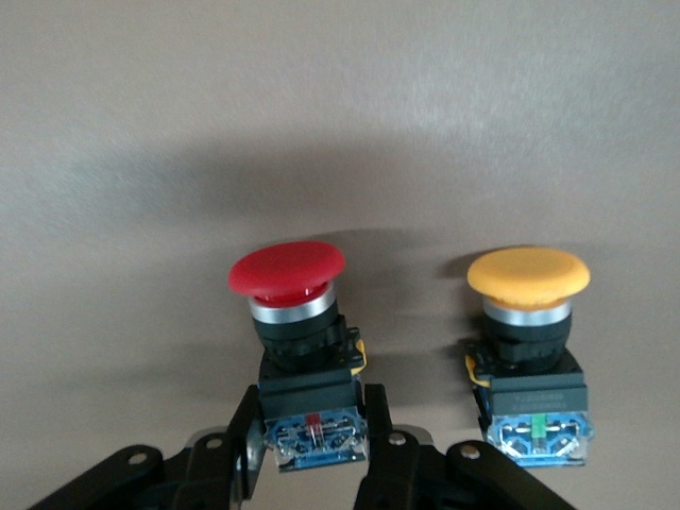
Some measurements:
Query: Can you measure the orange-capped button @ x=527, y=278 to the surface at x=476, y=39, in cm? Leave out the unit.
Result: 8.2
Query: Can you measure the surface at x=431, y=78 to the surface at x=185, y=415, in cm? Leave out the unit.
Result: 17.7
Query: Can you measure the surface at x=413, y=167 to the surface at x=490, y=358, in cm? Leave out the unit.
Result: 7.6
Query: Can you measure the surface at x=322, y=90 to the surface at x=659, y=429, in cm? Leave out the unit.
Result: 19.4
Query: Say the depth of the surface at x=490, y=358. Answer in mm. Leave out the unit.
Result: 151
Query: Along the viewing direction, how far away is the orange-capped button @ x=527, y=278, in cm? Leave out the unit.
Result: 13.2
